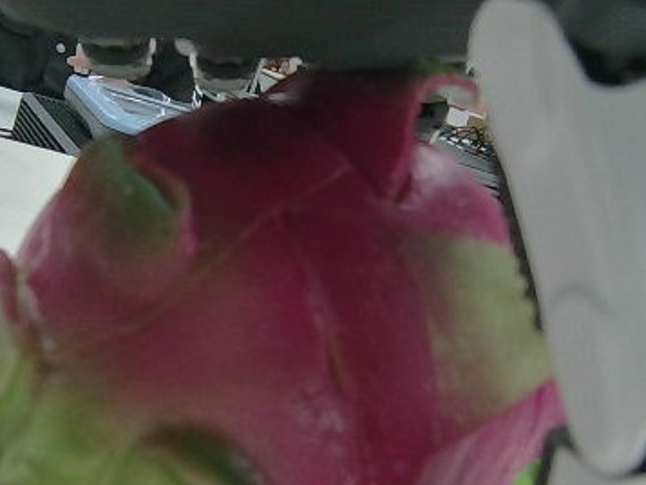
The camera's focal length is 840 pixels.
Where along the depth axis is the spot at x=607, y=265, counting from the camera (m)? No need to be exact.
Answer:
approximately 0.08 m
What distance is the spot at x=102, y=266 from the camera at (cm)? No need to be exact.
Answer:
approximately 11 cm
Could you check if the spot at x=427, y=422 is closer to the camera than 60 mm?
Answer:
no
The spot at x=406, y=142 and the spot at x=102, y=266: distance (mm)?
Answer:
approximately 48 mm
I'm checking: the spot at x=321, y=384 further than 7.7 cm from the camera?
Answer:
yes
